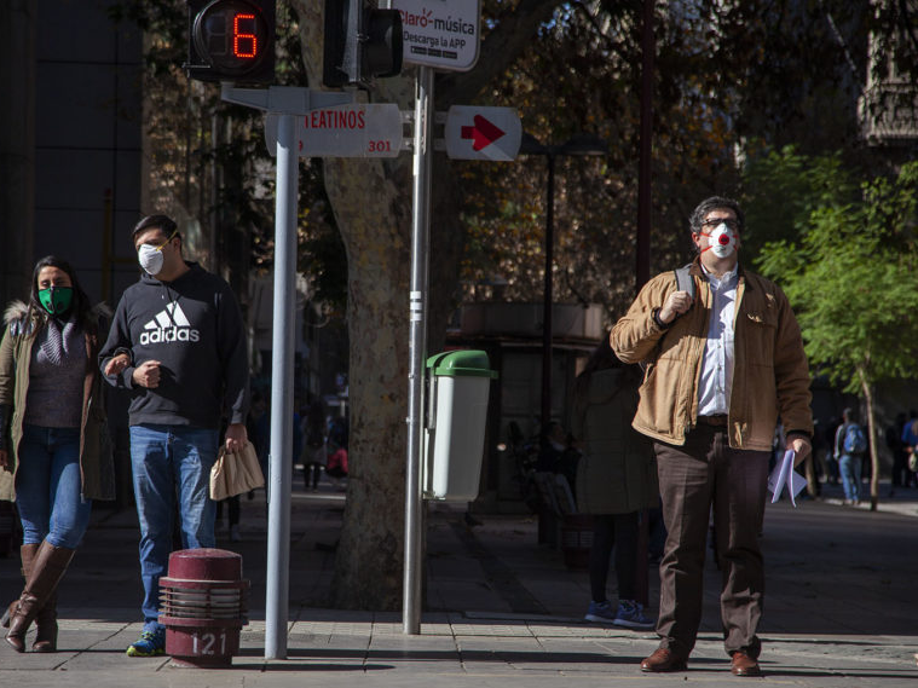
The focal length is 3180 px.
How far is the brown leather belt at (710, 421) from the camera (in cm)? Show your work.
Opposite edges: (696, 421), (727, 421)
Physical size: about 13.4 cm
Apparent size = 727 - 696 = 31 px
Distance = focal length * physical size / apparent size = 3180 * 13.4 / 31 = 1374.6 cm
